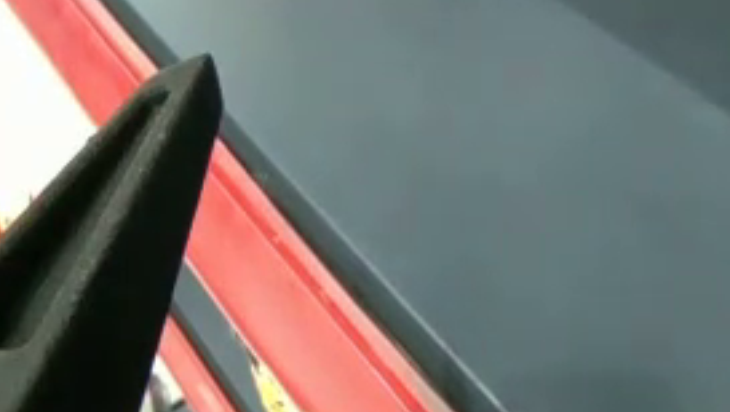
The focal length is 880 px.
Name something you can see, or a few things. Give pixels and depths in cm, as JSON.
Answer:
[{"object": "shelf", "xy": [664, 193], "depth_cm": 26.0}]

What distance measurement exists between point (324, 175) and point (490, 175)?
0.174 feet

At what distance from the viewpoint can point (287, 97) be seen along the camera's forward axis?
1.015 feet

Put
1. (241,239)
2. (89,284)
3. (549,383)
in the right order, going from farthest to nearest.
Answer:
(241,239)
(549,383)
(89,284)

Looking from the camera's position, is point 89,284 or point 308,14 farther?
point 308,14

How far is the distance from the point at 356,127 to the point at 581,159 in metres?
0.076

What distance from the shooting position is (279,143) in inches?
11.67

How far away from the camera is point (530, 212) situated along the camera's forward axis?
26.4cm

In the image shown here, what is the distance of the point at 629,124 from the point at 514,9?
0.237ft

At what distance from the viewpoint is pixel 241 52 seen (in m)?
0.326

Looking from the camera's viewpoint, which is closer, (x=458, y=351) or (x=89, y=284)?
(x=89, y=284)

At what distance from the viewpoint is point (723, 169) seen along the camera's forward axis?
0.860ft

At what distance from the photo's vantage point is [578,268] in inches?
9.81

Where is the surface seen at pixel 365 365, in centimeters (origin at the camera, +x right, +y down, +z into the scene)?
(0.1, 4.5, 25.7)

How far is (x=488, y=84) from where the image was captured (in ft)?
0.986

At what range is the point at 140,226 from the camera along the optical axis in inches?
3.96

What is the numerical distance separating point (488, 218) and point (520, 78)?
0.202 ft

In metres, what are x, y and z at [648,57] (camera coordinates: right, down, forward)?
(0.101, -0.053, 0.298)
